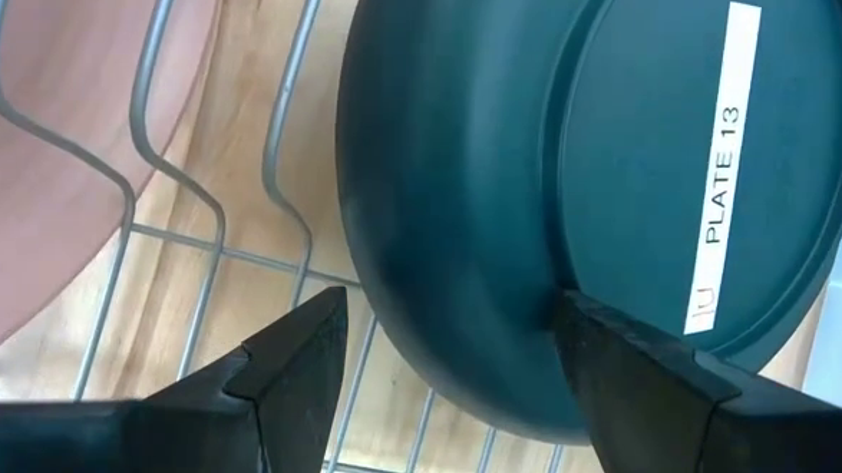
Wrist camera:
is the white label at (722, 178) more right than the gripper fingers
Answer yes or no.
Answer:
Yes
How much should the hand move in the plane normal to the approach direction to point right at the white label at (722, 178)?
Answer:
0.071 m right / 0.026 m up
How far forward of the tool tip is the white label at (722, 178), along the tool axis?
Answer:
0.020 m
